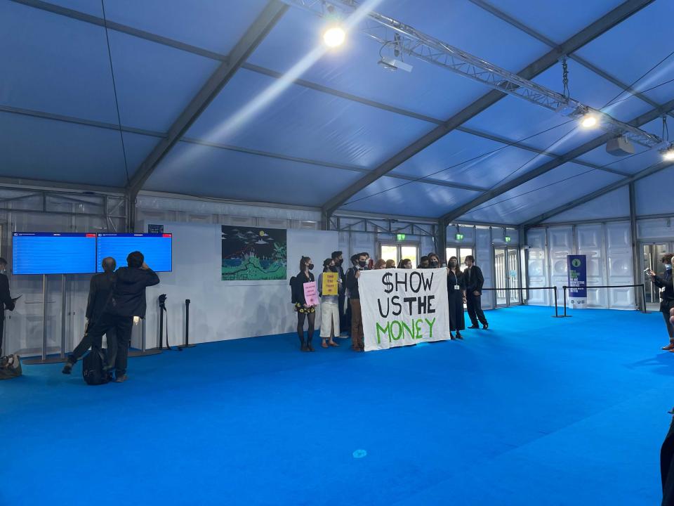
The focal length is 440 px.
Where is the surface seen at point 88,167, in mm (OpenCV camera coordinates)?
(-4248, -1456, 7434)

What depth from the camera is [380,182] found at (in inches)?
401

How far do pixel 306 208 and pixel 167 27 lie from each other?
6077 mm

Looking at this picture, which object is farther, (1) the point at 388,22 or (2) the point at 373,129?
(2) the point at 373,129

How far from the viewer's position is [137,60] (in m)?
5.48

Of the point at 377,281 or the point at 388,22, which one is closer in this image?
the point at 388,22

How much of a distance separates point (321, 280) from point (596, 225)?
453 inches

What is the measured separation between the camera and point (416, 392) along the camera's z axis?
15.8ft

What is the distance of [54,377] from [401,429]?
15.8 feet

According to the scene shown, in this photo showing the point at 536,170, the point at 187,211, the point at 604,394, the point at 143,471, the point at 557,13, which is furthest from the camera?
the point at 536,170

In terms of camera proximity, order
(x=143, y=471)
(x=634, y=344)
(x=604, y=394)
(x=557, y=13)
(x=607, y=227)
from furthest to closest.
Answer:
(x=607, y=227) → (x=634, y=344) → (x=557, y=13) → (x=604, y=394) → (x=143, y=471)

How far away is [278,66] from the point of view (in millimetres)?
6047

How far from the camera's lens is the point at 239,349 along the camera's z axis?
7.71 m

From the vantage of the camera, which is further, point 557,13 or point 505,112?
point 505,112

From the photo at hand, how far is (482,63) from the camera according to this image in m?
6.45

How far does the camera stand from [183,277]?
8.23m

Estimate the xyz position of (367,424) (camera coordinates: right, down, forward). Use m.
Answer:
(0.27, 1.51, 3.82)

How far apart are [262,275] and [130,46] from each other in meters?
5.03

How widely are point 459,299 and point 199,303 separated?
203 inches

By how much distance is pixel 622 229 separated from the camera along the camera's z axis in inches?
559

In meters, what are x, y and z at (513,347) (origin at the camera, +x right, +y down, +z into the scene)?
(3.01, 1.61, 7.43)

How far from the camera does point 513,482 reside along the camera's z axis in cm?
274

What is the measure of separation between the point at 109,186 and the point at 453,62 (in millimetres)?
6433
